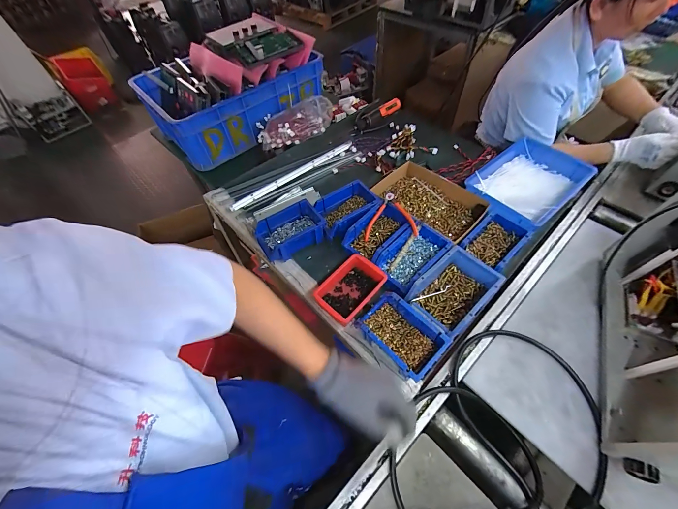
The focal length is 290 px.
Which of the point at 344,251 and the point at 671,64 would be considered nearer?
the point at 344,251

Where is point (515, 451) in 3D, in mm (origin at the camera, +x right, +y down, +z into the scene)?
(424, 473, 687)

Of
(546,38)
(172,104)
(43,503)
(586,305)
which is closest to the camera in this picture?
(43,503)

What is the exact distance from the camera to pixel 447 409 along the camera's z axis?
0.559 meters

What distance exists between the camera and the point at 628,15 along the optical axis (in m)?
0.674

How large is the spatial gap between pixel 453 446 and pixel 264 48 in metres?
1.282

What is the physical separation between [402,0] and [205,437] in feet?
6.733

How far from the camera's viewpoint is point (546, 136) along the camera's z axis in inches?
33.81

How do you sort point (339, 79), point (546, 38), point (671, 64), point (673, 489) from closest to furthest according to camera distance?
point (673, 489), point (546, 38), point (671, 64), point (339, 79)

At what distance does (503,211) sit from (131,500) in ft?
2.560

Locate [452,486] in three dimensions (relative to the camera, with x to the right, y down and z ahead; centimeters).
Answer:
(19.2, 39.1, 48.2)

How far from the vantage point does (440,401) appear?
55.3 cm

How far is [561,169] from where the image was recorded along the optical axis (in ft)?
2.643

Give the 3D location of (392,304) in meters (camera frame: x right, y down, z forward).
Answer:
(0.114, 0.108, 0.610)

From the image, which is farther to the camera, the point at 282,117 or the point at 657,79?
the point at 657,79

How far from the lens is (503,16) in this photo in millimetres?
1376

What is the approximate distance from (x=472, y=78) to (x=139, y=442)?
1901 millimetres

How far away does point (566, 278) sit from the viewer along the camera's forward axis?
0.692m

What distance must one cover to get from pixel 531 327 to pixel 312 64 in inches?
42.28

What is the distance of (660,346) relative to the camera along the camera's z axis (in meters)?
0.562

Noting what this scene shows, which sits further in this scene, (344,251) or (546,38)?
(546,38)

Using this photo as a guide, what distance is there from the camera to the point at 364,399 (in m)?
0.347

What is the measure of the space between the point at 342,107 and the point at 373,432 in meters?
1.122
